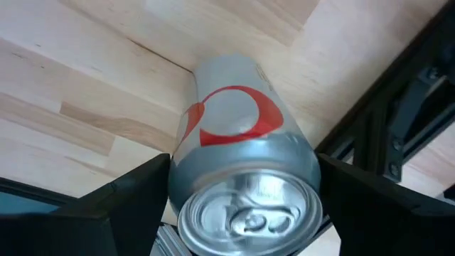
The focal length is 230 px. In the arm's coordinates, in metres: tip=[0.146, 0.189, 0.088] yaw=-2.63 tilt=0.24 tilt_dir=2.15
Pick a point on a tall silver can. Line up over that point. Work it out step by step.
Tall silver can: pixel (245, 173)
Where the gripper would land: (248, 164)
Gap right in the picture: about -0.004 m
Gap up in the picture: about 0.021 m (measured parallel to the ground, though from here the point appears below the landing spot)
Picture right, in the arm's axes = (cos(yaw), sin(yaw)) = (cos(-2.63), sin(-2.63)) = (-0.872, -0.490)
Picture up, in the arm's axes = (-sin(yaw), cos(yaw)) = (0.490, -0.872)
Move = gap right * picture right + gap up * picture up = -0.004 * (-0.872, -0.490) + 0.021 * (0.490, -0.872) = (0.014, -0.016) m
New position = tip + move = (0.146, 0.189) + (0.014, -0.016) = (0.160, 0.173) m
Distance to move = sqrt(0.014^2 + (-0.016)^2) = 0.021 m
Lined up already (within 0.02 m)? 0.021 >= 0.02, so no
